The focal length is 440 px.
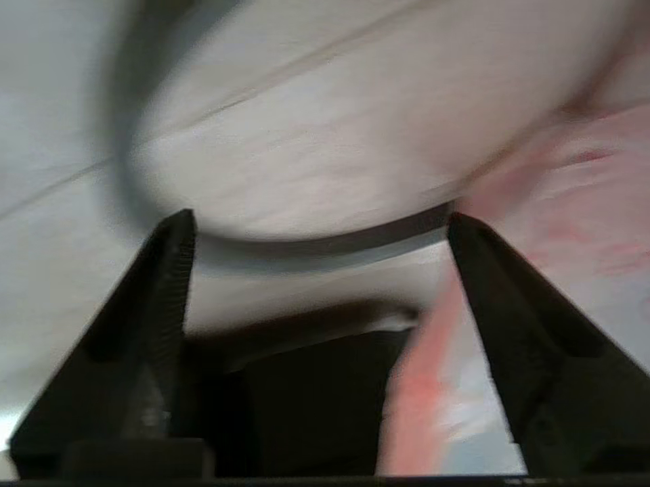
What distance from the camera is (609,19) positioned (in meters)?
0.161

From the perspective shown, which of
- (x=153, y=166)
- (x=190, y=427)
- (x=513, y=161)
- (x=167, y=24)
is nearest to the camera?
(x=167, y=24)

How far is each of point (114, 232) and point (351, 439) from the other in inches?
13.49

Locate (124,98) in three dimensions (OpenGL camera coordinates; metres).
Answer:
(-0.062, 0.045, -0.129)

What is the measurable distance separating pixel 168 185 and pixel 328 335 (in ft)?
1.212

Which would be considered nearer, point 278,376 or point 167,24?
point 167,24

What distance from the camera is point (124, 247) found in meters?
0.224

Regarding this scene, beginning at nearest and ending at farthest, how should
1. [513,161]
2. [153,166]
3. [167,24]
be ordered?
[167,24], [153,166], [513,161]

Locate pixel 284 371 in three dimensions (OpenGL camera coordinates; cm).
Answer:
(-4.6, -14.3, -48.7)

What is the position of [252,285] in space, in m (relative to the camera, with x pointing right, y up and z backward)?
(-0.061, -0.035, -0.359)

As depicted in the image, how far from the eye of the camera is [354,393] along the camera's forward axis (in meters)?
0.479

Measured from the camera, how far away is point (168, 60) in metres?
0.122

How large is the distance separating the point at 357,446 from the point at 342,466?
25mm

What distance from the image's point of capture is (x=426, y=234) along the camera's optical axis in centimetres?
31.5

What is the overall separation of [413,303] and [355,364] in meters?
0.143

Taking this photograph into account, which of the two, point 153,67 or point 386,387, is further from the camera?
point 386,387

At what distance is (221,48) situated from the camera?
124 mm

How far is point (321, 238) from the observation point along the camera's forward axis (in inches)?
11.10

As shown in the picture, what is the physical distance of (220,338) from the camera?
19.34 inches

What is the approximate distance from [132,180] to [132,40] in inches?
2.69

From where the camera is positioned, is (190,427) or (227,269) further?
(190,427)

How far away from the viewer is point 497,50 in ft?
0.524

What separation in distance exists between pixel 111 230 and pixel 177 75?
10.3cm
